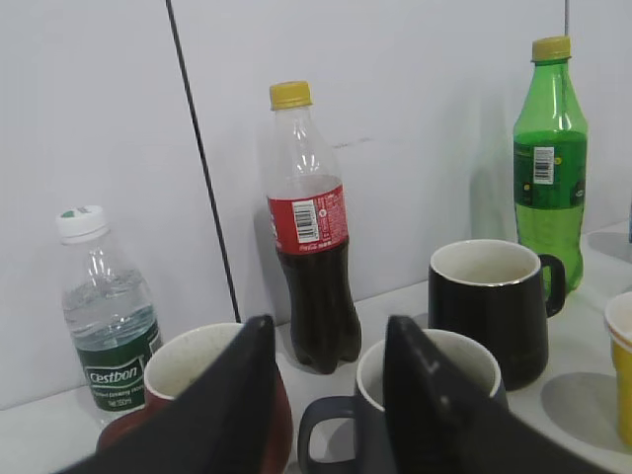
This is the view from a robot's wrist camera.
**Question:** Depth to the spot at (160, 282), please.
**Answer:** 459 mm

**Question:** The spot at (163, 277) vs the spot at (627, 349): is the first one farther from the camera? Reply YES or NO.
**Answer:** YES

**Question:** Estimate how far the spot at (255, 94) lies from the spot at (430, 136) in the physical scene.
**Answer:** 188 mm

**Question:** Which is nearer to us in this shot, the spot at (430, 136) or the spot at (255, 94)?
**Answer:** the spot at (255, 94)

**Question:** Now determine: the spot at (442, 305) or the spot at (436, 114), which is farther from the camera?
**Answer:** the spot at (436, 114)

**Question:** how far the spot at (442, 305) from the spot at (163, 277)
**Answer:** 256 mm

